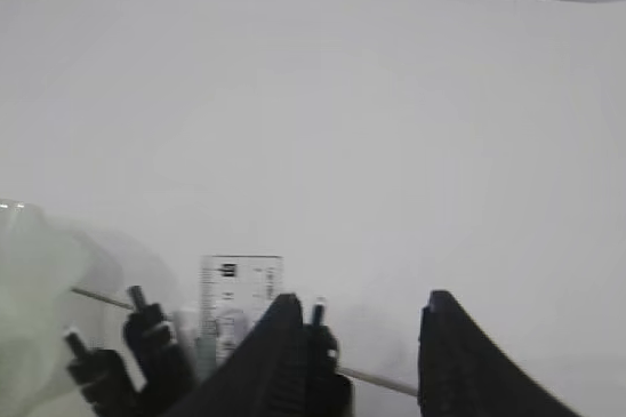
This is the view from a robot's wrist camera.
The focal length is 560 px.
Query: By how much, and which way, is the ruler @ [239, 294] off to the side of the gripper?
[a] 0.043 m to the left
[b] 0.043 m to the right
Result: a
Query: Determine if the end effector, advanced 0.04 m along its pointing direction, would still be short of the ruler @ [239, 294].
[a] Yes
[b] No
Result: a
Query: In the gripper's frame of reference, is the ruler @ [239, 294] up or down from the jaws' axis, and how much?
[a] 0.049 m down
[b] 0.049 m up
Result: a
